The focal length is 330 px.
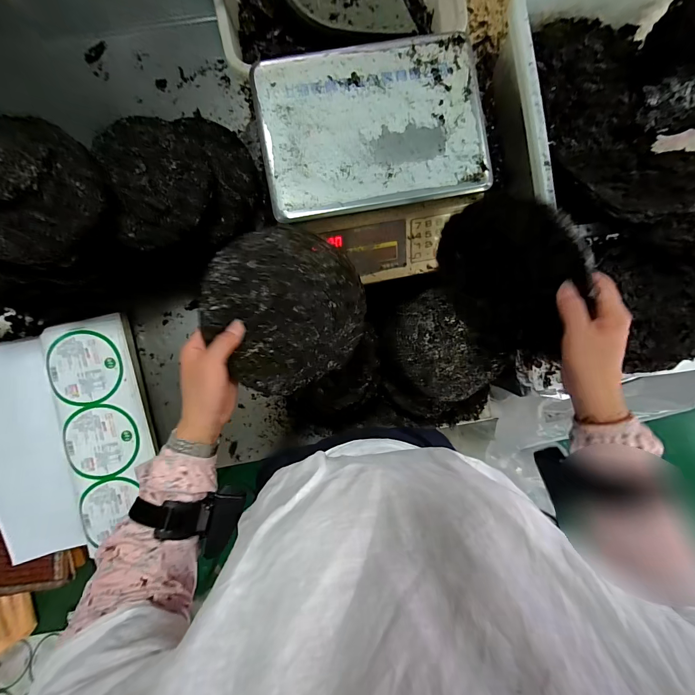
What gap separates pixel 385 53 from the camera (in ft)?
1.575

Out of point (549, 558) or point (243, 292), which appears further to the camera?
point (243, 292)

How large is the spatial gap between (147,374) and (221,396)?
49.1 centimetres

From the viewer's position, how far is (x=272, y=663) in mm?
171

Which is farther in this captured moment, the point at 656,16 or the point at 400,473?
the point at 656,16

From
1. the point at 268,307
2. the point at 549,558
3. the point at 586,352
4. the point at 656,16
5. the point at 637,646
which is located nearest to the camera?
the point at 637,646

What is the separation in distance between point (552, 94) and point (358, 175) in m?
0.325

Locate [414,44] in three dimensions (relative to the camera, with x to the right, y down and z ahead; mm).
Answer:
(96, -435, 480)

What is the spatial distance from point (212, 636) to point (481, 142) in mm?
620

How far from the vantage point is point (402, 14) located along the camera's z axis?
0.598 meters

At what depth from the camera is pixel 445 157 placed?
1.597ft

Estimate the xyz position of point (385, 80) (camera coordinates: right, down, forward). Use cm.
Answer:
(5.5, -38.6, 48.3)

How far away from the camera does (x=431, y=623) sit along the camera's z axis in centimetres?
17.4

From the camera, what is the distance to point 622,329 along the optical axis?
33.5cm

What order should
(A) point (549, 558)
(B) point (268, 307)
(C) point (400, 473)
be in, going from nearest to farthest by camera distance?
(A) point (549, 558)
(C) point (400, 473)
(B) point (268, 307)

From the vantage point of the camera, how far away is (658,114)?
1.653 feet

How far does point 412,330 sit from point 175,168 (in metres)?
0.469

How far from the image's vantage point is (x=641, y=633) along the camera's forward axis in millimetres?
167

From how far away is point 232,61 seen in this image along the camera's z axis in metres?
0.524

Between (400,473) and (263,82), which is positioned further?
(263,82)

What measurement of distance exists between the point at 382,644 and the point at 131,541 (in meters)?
0.274

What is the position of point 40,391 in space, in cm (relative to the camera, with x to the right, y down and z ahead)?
(-70.4, 10.0, 76.6)

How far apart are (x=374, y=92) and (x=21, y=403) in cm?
94.9
